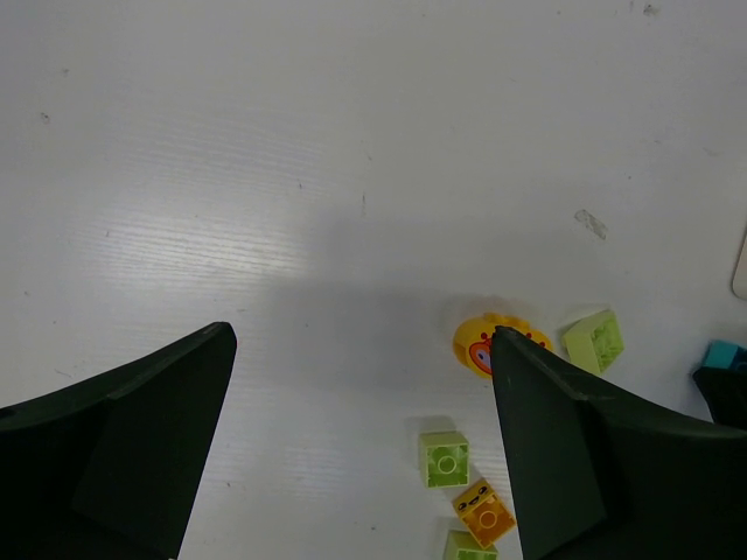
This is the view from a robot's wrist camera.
The green lego @ (445,452) left of the gripper? (Y/N)

N.

How far to go forward till I'm level with the green lego @ (445,452) (mm)?

31 mm.

